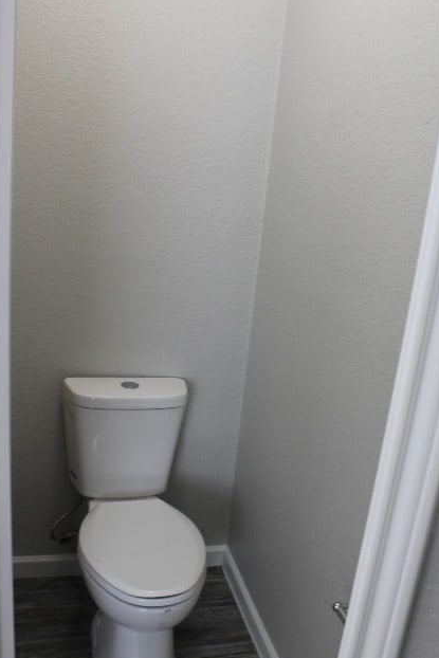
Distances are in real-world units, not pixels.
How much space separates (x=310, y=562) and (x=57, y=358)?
99 cm

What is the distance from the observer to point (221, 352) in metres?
2.10

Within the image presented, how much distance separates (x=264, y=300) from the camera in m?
1.98

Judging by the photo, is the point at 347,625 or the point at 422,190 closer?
the point at 347,625

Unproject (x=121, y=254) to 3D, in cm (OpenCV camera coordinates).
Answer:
(-31, -23, 193)

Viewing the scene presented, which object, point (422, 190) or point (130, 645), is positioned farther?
point (130, 645)

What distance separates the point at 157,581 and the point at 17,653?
2.02 ft

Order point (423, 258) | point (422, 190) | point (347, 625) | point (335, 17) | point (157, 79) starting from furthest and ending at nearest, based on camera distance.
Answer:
point (157, 79) → point (335, 17) → point (422, 190) → point (347, 625) → point (423, 258)

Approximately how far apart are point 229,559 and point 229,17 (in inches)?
71.8

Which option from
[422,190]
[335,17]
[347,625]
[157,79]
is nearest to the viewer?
[347,625]

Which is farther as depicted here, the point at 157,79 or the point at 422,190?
the point at 157,79

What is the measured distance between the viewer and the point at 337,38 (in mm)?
1519

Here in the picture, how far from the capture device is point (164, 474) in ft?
6.59

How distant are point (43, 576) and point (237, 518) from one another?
0.72 meters

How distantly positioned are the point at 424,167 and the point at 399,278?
213 millimetres

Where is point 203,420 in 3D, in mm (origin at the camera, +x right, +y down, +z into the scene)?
(-56, 323, 2149)

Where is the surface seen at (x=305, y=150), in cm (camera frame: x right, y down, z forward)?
(23, -49, 170)

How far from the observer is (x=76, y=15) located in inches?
68.2

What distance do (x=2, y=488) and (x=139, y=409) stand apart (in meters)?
0.97

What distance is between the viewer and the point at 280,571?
5.81 ft

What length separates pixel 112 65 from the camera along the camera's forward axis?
5.87 feet

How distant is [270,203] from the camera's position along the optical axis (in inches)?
77.1

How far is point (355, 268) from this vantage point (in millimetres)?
1401
